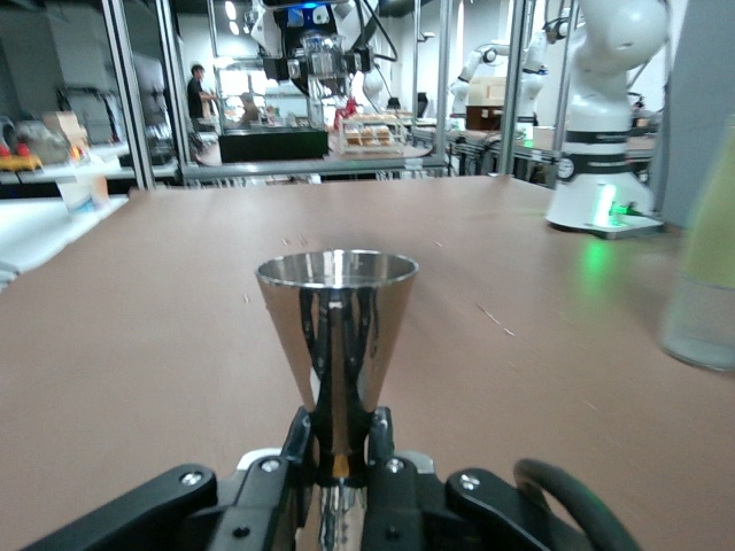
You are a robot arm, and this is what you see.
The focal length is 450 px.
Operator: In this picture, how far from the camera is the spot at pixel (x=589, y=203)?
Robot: Somewhere near 843 mm.
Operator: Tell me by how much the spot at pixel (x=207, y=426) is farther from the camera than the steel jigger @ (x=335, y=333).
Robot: About 240 mm.
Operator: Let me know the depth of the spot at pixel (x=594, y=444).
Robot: Estimated at 335 mm.
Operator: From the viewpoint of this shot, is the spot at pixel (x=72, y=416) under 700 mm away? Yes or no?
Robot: yes
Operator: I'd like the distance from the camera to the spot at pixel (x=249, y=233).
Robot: About 892 mm.
